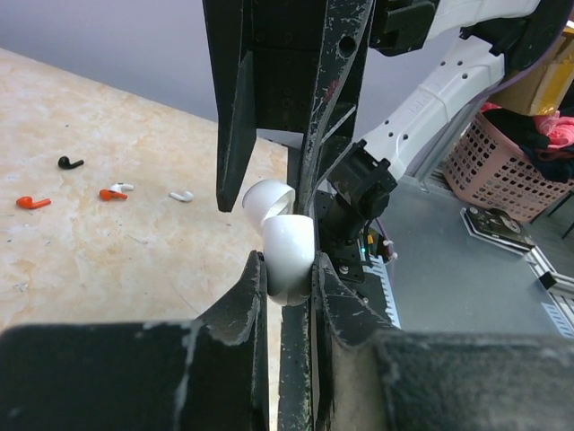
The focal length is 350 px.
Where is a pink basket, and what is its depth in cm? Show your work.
Position in the image: (489, 172)
Edges: (484, 207), (523, 152)
Size in pixels = sqrt((523 - 484)**2 + (207 - 152)**2) = 67 px
Real size ~ 15.9 cm
Distance = focal length * real size / size in pixels = 350 * 15.9 / 67 = 83.1 cm
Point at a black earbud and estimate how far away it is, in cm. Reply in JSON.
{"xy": [65, 163], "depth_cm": 46.0}
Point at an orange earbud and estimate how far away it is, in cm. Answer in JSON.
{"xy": [24, 202], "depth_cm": 39.3}
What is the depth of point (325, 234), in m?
0.54
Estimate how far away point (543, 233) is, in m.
2.95
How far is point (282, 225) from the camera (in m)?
0.13
